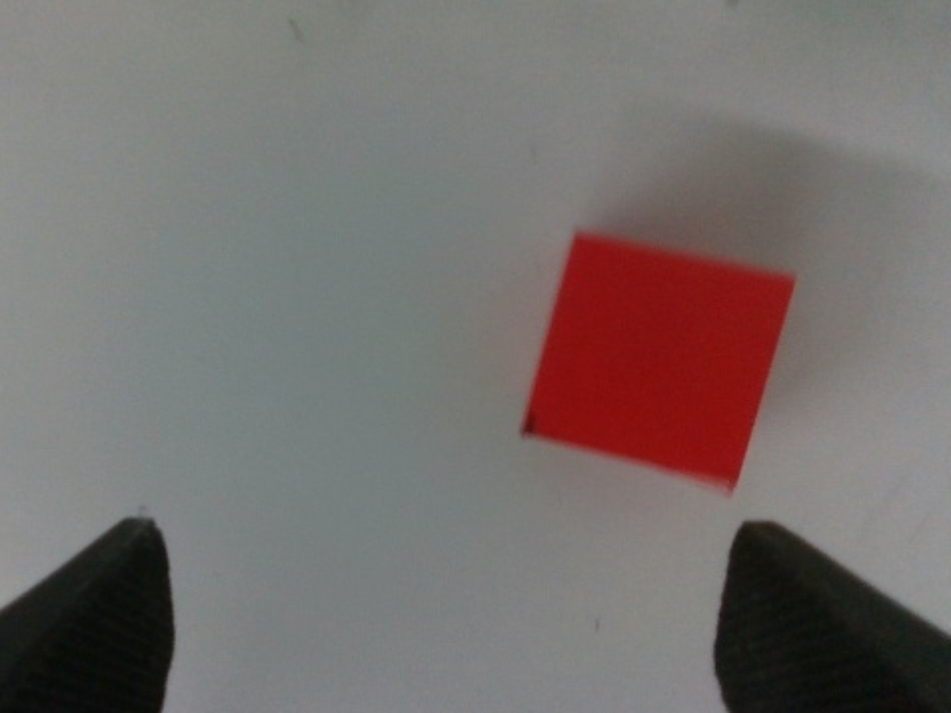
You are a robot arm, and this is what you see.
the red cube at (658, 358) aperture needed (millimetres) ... 48
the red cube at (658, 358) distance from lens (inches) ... 7.8
